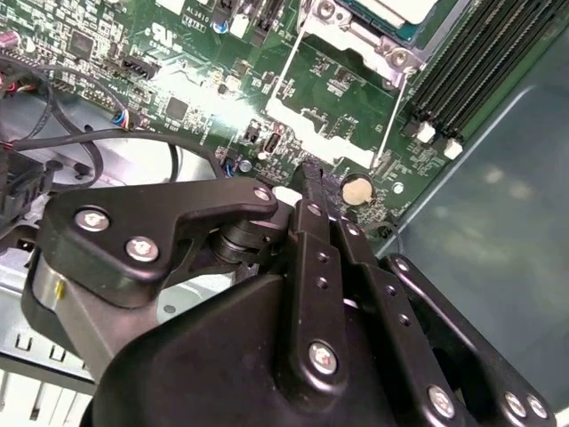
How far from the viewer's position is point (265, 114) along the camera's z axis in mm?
209

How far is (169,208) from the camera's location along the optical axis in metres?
0.087

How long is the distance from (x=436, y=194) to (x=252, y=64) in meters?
0.138

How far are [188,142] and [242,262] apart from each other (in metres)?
0.120

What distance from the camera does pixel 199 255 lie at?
10.5 cm

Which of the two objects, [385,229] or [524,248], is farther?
[385,229]

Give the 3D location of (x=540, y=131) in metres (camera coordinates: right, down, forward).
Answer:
(0.127, -0.040, 0.172)

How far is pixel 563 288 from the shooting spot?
12.9cm

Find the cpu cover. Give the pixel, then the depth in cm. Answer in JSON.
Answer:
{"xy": [360, 40], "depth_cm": 18.2}

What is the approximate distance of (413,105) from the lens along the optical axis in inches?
7.91

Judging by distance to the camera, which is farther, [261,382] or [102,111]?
[102,111]

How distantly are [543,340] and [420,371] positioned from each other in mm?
85

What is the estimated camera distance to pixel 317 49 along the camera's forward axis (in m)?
0.190

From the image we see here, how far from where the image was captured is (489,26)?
0.589 ft

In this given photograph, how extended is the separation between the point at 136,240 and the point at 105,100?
0.556 ft

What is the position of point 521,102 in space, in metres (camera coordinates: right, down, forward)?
(0.130, -0.060, 0.191)

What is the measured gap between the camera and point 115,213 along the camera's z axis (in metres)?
0.076

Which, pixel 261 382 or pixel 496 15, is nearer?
pixel 261 382
